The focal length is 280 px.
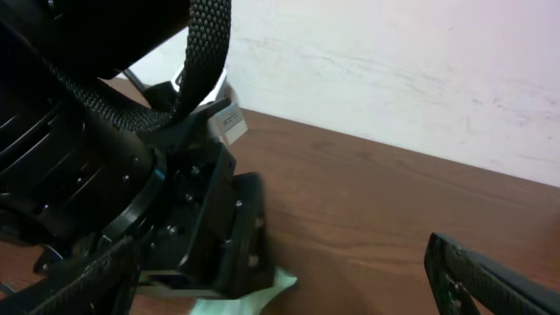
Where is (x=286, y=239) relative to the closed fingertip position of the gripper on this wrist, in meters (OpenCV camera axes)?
(0.011, 0.061, 0.232)

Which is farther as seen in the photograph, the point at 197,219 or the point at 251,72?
the point at 251,72

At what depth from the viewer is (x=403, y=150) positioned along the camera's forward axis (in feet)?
1.97

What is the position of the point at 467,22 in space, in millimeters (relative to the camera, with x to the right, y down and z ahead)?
(320, -225, 473)

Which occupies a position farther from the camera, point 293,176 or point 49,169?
point 293,176

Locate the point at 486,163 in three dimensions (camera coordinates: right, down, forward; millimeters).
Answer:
(433, 14, 581)

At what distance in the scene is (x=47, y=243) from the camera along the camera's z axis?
10.7 cm

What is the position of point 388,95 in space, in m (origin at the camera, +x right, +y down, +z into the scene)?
(0.216, -0.118, 0.553)

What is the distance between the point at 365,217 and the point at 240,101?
1.201ft

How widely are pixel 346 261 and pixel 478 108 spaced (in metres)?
0.43

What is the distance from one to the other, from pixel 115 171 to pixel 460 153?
2.116 feet

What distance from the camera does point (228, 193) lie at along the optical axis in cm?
13.6

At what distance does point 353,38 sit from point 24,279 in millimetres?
550

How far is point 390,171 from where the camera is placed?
1.678 feet

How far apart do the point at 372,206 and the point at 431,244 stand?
1.096 ft

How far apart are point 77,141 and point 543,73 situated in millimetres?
674

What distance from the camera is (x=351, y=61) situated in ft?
1.76

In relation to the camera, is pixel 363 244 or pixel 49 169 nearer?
pixel 49 169

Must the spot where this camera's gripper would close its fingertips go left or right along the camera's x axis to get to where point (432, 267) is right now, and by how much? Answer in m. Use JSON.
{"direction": "right", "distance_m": 0.050}

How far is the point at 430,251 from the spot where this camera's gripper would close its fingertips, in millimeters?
51

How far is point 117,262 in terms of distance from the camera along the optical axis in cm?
8.2

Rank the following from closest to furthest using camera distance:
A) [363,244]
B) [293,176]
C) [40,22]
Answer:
[40,22], [363,244], [293,176]

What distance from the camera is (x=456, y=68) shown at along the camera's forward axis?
1.668 ft

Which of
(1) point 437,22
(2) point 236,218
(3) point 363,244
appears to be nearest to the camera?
(2) point 236,218

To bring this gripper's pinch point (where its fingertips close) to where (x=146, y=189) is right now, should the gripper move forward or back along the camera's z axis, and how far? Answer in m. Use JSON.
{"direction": "forward", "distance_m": 0.029}

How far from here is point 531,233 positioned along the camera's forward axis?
431mm

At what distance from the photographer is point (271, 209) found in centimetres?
36.4
